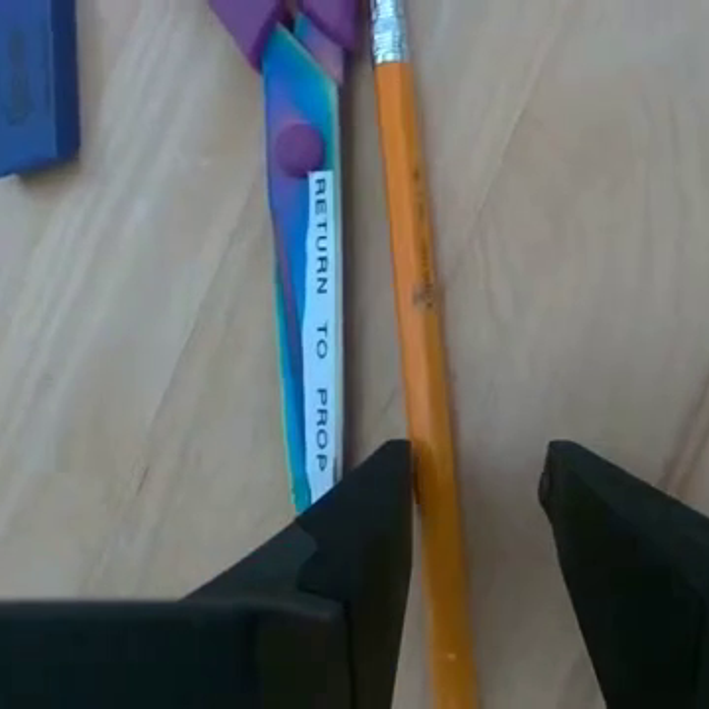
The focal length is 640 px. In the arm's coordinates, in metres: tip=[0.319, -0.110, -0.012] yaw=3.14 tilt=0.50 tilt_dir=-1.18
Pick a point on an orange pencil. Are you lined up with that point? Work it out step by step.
Orange pencil: pixel (420, 337)
Spot straight below the gripper: (486, 470)
Offset right in the image ≈ -0.011 m
Offset up in the image ≈ 0.023 m
Image right, in the arm's axes = (cos(yaw), sin(yaw)) = (cos(3.14), sin(3.14)) = (-1.000, 0.002)
Image up, in the arm's axes = (-sin(yaw), cos(yaw)) = (-0.002, -1.000)
Move = offset right × image right + offset up × image up = -0.011 × (-1.000, 0.002) + 0.023 × (-0.002, -1.000) = (0.011, -0.023) m
Target = tip + move = (0.319, -0.110) + (0.011, -0.023) = (0.330, -0.133) m
Distance to move = √(0.011² + (-0.023)²) = 0.025 m
Lined up (within 0.02 m)? 0.025 ≥ 0.02, so no
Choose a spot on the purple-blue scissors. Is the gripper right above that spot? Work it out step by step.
Purple-blue scissors: pixel (302, 296)
Spot straight below the gripper: (486, 470)
Offset right in the image ≈ -0.033 m
Offset up in the image ≈ 0.031 m
Image right, in the arm's axes = (cos(yaw), sin(yaw)) = (cos(3.14), sin(3.14)) = (-1.000, 0.002)
Image up, in the arm's axes = (-sin(yaw), cos(yaw)) = (-0.002, -1.000)
Move = offset right × image right + offset up × image up = -0.033 × (-1.000, 0.002) + 0.031 × (-0.002, -1.000) = (0.033, -0.031) m
Target = tip + move = (0.319, -0.110) + (0.033, -0.031) = (0.352, -0.141) m
Distance to move = √(0.033² + (-0.031)²) = 0.045 m
Lined up (within 0.02 m)? 0.045 ≥ 0.02, so no
